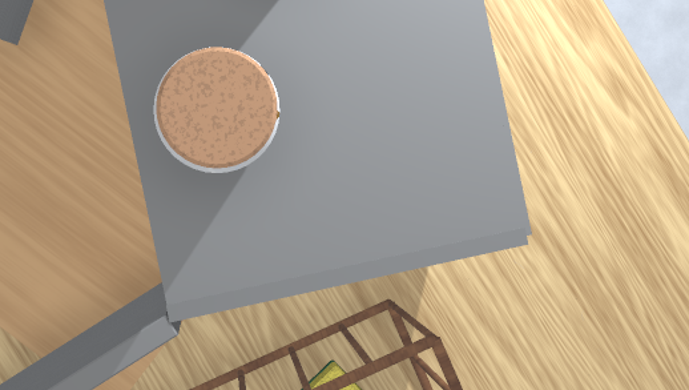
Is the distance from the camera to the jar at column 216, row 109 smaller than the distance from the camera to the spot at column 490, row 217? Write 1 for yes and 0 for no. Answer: 1
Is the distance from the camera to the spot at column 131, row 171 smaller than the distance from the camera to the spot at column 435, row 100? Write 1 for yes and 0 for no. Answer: 0
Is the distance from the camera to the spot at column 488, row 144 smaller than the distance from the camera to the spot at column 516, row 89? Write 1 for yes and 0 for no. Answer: 1
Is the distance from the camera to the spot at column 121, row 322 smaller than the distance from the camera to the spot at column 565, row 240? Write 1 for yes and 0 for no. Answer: 1
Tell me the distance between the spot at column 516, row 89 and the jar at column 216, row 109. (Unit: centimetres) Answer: 39.8 cm.
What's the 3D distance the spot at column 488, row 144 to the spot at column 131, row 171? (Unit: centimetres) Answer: 30.8 cm.
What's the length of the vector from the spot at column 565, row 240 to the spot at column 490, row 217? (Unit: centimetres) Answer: 24.5 cm.
